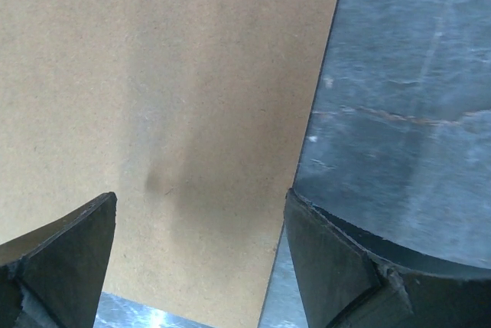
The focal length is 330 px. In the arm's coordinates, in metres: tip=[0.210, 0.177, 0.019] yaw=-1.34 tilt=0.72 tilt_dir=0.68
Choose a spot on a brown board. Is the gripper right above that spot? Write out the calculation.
Brown board: at (79, 87)
Where the gripper would land: (210, 188)
Gap right in the image ≈ -0.066 m
Gap up in the image ≈ 0.048 m
Image right, in the arm's axes = (cos(yaw), sin(yaw)) = (cos(-1.34), sin(-1.34)) = (0.229, -0.973)
Image up, in the arm's axes = (-sin(yaw), cos(yaw)) = (0.973, 0.229)
Move = gap right × image right + gap up × image up = -0.066 × (0.229, -0.973) + 0.048 × (0.973, 0.229) = (0.032, 0.075) m
Target = tip + move = (0.210, 0.177) + (0.032, 0.075) = (0.242, 0.252) m
Length of the move = √(0.032² + 0.075²) = 0.082 m
Lined up (within 0.02 m)? 0.082 ≥ 0.02, so no
